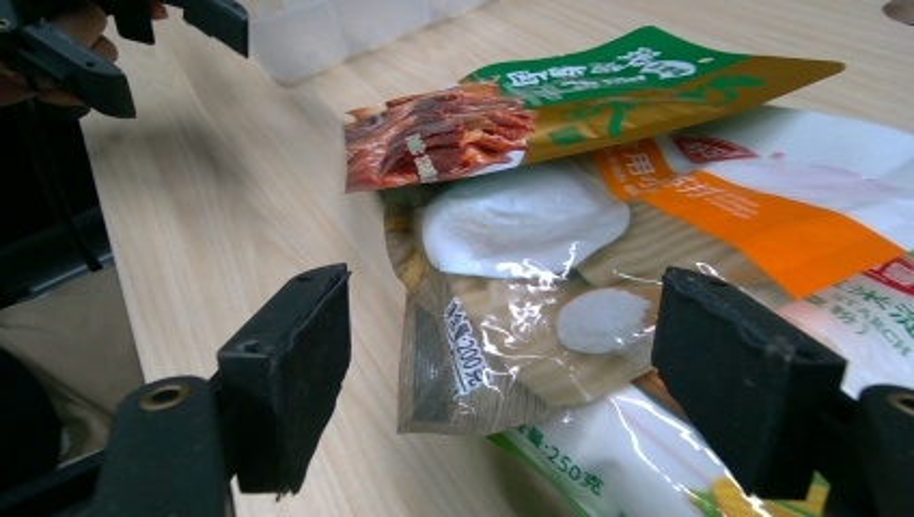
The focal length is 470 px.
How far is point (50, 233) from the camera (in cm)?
110.1
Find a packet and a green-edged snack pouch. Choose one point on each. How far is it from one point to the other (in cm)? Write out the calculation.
Packet: at (535, 248), depth ≈ 16.3 cm
Green-edged snack pouch: at (537, 110), depth ≈ 23.6 cm
Offset across the image ≈ 7.2 cm
Depth offset = 23.6 - 16.3 = 7.3 cm
Total distance = √(offset across the image² + depth offset²) = √(7.2² + 7.3²) = 10.3 cm
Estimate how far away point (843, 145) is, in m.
0.185
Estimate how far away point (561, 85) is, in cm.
27.4
